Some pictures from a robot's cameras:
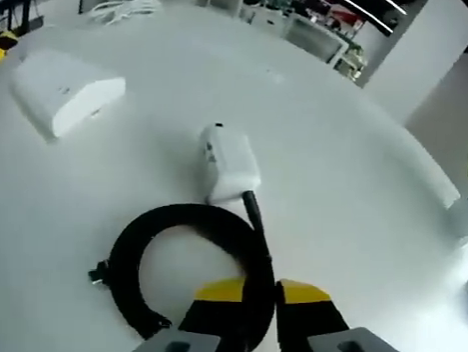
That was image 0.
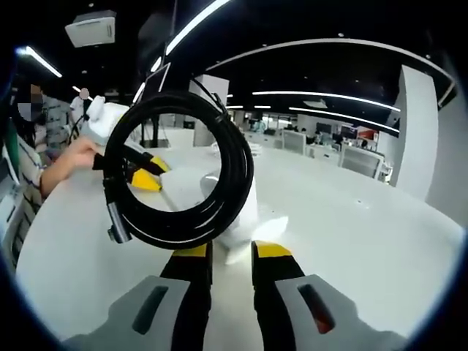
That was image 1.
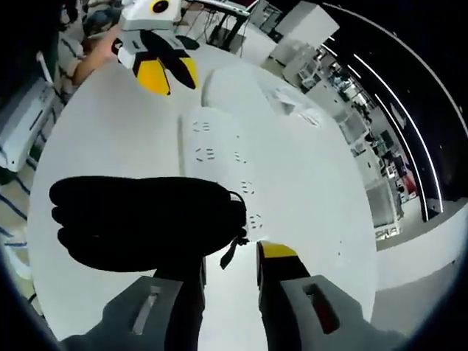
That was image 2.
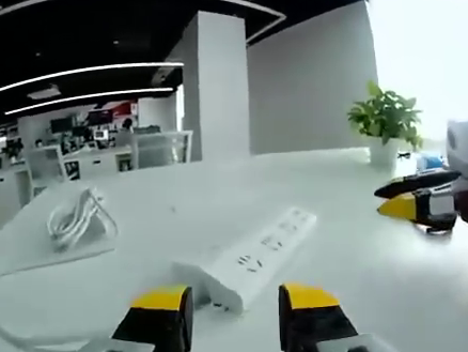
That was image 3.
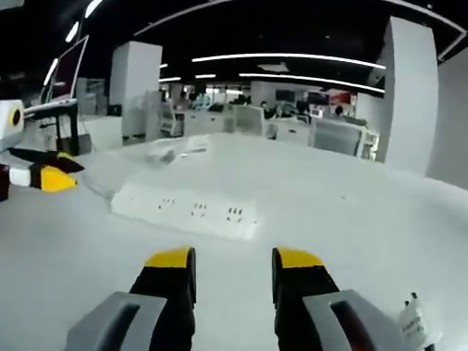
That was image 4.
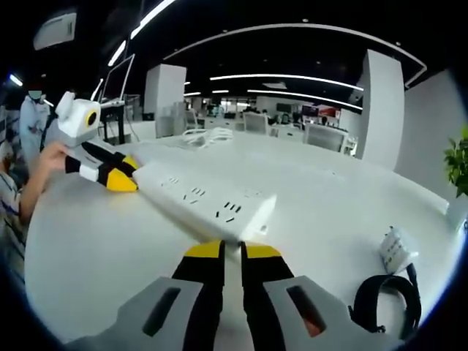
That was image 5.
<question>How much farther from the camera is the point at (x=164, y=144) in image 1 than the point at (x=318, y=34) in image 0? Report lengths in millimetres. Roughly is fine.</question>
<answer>863</answer>
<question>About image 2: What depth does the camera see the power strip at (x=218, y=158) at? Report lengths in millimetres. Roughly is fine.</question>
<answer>212</answer>
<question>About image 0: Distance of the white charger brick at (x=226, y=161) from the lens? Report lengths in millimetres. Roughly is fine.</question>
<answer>139</answer>
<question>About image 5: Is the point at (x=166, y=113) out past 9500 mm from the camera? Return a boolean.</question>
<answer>False</answer>
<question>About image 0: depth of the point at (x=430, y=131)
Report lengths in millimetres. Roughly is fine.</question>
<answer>1794</answer>
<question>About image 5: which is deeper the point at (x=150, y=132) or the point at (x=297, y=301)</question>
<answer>point at (x=150, y=132)</answer>
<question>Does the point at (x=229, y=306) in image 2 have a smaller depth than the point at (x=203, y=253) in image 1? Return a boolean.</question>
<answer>False</answer>
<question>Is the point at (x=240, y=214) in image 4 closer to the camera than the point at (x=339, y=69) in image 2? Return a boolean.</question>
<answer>True</answer>
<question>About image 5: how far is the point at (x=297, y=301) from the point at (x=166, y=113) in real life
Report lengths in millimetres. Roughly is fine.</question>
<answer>4892</answer>
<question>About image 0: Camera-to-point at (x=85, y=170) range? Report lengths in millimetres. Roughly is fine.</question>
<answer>143</answer>
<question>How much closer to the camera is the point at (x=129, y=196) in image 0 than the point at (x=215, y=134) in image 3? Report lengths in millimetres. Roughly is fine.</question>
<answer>2668</answer>
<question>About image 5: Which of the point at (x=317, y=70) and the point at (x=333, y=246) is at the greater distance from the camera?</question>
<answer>point at (x=317, y=70)</answer>
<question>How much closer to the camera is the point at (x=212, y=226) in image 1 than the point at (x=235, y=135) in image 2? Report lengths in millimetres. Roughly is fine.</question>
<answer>168</answer>
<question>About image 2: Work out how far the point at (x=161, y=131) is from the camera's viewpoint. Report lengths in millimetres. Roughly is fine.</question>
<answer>207</answer>
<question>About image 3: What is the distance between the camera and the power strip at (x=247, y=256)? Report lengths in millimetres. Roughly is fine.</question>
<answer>216</answer>
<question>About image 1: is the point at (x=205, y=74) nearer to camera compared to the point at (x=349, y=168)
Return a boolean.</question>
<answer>False</answer>
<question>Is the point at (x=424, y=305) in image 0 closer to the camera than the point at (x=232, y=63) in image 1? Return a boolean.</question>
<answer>True</answer>
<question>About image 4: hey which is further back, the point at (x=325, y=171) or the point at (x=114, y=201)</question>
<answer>point at (x=325, y=171)</answer>
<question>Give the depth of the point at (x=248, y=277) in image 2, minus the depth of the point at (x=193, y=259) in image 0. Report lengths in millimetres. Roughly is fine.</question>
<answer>57</answer>
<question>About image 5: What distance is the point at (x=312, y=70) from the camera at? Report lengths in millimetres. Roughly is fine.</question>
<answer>2970</answer>
